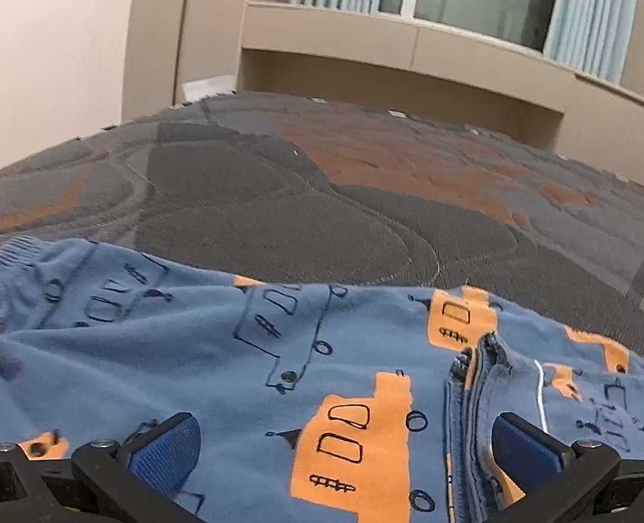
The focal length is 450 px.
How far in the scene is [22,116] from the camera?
4.153 feet

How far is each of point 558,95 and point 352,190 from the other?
1.612m

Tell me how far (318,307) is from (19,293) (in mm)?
149

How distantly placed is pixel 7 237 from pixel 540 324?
1.283 feet

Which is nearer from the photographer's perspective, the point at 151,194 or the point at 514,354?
the point at 514,354

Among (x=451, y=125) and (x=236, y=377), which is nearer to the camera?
(x=236, y=377)

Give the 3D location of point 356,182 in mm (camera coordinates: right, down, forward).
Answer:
(40, -95, 536)

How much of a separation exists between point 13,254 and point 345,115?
3.206 ft

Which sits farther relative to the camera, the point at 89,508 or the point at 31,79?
the point at 31,79

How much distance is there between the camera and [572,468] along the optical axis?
7.6cm

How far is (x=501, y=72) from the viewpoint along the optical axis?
1641 mm

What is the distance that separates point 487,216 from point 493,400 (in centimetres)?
37.1

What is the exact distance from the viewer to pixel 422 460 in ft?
0.518

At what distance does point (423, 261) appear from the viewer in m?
0.360

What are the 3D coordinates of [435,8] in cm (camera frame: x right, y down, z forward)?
(60.4, -143.9, 219.8)

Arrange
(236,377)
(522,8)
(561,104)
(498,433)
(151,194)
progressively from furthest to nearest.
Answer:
(522,8)
(561,104)
(151,194)
(236,377)
(498,433)

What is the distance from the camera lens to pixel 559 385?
0.194 metres

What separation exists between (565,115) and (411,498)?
1.959 meters

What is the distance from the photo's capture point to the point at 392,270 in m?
0.337

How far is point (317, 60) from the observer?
1.951 metres

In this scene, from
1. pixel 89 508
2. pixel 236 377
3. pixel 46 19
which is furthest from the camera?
pixel 46 19

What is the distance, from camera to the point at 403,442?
165 millimetres

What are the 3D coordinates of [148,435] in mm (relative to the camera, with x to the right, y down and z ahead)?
(-48, 46, 109)
